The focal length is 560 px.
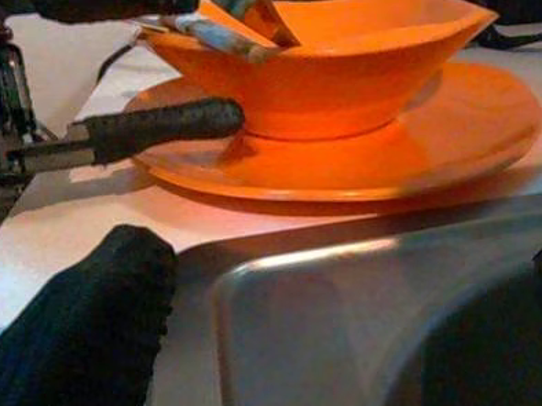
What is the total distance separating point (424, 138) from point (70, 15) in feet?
0.531

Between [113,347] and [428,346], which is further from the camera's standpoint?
[428,346]

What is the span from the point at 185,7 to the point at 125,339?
15.8cm

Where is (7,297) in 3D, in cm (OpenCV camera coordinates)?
(-8.6, 3.1, 19.2)

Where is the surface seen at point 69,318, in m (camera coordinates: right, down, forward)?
(-0.025, 0.014, 0.072)

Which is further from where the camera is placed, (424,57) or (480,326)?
(424,57)

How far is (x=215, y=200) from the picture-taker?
9.32 inches

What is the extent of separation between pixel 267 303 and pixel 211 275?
25 mm

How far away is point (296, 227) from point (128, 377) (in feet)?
0.430

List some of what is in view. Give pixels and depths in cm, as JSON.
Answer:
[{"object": "bowl", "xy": [319, 59], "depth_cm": 21.0}]

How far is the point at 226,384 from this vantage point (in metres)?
0.138

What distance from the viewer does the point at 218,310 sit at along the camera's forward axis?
0.544 ft

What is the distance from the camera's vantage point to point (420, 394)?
140mm

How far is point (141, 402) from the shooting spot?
3.40 inches

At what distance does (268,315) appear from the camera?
16.0 cm

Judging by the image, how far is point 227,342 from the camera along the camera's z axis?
0.153 meters

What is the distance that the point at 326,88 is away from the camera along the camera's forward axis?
0.230 metres

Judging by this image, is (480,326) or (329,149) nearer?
(480,326)
